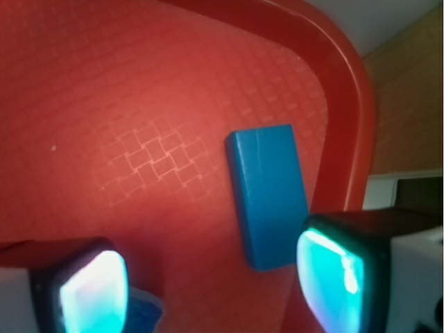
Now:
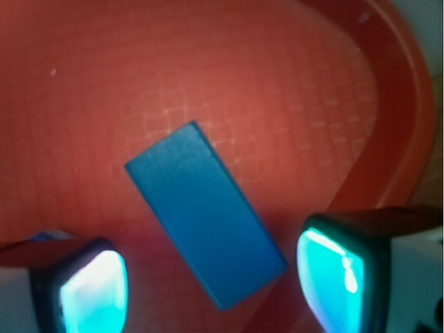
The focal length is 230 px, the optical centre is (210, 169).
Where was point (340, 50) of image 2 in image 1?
[280, 57]
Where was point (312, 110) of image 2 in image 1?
[274, 112]
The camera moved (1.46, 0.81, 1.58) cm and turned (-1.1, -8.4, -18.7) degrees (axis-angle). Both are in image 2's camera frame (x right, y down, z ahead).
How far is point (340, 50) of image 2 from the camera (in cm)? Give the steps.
In image 1: (280, 57)
Lens distortion: too large to triangulate
Depth: about 9.7 cm
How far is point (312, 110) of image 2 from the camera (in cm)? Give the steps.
In image 1: (274, 112)
Lens distortion: small
Corrected for the turn = (274, 112) rotated by (1.1, 8.4, 18.7) degrees = (329, 135)
Parallax in y = 135 - 110 = 25 px
Pixels from centre = 135 - 169 = -34 px
Depth = (focal length * move down - pixels from centre * move ahead) / parallax = (230 * 0.81 - (-34) * 1.58) / 25 = (186.3 - (-53.72)) / 25 = 240.02 / 25 = 9.6 cm
